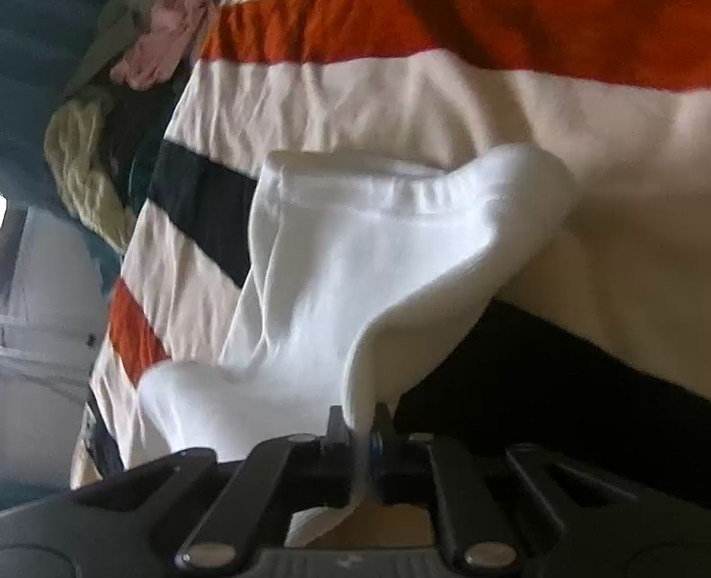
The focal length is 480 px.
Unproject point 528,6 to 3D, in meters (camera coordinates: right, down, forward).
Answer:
(0.086, -0.143, 0.200)

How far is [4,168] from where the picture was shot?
126.9 centimetres

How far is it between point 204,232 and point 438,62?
0.976 ft

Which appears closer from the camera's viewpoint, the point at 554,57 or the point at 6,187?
the point at 554,57

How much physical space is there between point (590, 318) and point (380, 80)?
196 millimetres

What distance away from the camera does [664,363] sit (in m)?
0.130

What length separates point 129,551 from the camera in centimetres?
5.2

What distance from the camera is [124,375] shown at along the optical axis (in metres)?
0.572

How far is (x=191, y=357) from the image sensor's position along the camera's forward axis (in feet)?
1.365

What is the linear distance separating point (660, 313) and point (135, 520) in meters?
0.154

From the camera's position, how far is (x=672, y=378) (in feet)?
0.415

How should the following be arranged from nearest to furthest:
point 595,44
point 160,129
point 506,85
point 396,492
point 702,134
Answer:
point 396,492
point 702,134
point 595,44
point 506,85
point 160,129

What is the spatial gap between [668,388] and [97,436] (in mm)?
742

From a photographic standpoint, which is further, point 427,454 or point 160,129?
point 160,129

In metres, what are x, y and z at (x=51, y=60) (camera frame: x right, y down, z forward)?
(-1.016, -0.780, 1.247)

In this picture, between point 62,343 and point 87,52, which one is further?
point 62,343

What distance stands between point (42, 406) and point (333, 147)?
1929 millimetres

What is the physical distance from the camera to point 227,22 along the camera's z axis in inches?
19.87

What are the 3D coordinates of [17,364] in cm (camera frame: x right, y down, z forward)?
(-128.8, 27.5, 148.9)

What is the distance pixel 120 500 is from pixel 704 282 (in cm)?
16.5

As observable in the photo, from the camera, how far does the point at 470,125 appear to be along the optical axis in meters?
0.208

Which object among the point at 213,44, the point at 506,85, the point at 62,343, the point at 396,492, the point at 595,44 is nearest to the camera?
the point at 396,492

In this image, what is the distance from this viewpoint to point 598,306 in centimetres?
15.3
